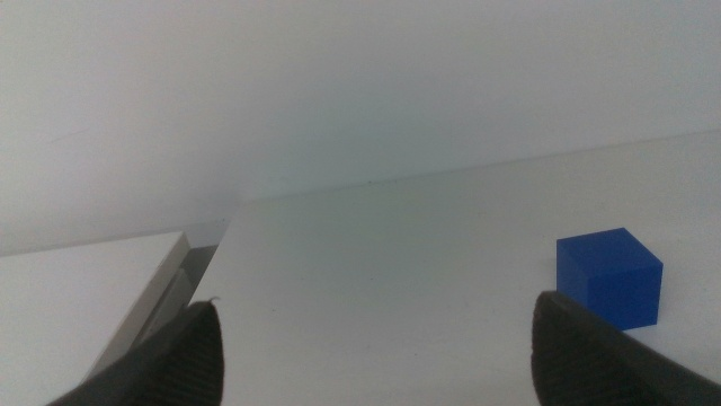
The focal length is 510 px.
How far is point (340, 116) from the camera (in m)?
0.607
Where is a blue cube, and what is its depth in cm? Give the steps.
Location: (610, 276)
Opposite edges: (557, 279), (661, 279)
Span in pixels = 661 - 557 = 104 px
Actual span ~ 6.9 cm
Depth = focal length * actual span / span in pixels = 510 * 6.9 / 104 = 33.8 cm
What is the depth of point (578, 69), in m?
0.584
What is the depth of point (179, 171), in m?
0.640
